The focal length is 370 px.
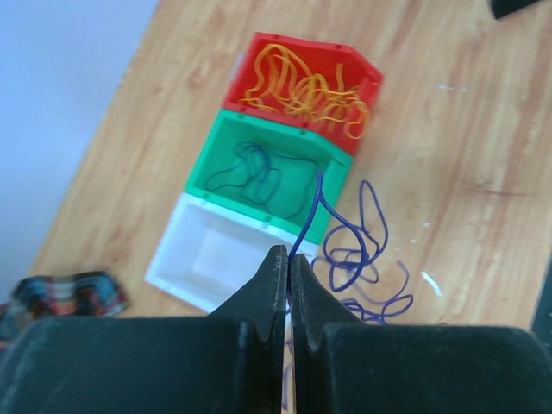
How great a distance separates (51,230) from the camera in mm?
637

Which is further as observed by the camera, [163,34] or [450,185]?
[163,34]

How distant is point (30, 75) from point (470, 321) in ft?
2.19

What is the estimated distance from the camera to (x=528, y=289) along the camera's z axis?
404 millimetres

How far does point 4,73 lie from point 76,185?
0.642 ft

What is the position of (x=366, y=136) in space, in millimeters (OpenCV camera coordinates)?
(125, -96, 508)

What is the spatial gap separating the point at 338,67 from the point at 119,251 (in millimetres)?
422

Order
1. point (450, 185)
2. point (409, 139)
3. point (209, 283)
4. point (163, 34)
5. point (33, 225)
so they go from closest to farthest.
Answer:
point (450, 185) < point (409, 139) < point (209, 283) < point (33, 225) < point (163, 34)

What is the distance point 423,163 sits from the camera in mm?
475

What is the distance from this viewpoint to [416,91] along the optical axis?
50.2cm

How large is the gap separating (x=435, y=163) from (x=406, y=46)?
182 millimetres

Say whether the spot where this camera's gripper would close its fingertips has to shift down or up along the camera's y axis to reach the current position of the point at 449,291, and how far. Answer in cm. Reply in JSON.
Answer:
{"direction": "down", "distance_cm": 7.9}

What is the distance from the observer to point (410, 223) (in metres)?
0.46

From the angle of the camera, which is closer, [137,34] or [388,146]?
[388,146]

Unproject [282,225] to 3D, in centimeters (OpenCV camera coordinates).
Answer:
(0.8, 2.2, 43.1)

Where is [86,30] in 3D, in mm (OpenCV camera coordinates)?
(-296, -276, 593)

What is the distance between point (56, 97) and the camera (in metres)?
0.59

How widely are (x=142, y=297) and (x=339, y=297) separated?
28.9 centimetres

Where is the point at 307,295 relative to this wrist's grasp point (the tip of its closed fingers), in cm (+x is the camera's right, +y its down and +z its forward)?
(0.3, 0.3, -5.4)

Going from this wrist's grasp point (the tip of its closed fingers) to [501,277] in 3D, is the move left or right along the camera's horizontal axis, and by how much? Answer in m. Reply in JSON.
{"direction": "right", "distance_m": 0.255}

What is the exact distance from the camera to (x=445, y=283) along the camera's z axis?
0.43m

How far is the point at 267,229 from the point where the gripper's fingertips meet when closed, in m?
0.28

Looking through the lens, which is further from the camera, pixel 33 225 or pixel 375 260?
pixel 33 225

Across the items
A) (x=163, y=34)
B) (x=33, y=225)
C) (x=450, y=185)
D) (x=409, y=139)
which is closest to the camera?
(x=450, y=185)

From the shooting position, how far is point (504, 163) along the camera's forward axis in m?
0.44

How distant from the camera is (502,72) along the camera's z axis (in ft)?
1.55

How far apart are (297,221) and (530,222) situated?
280 millimetres
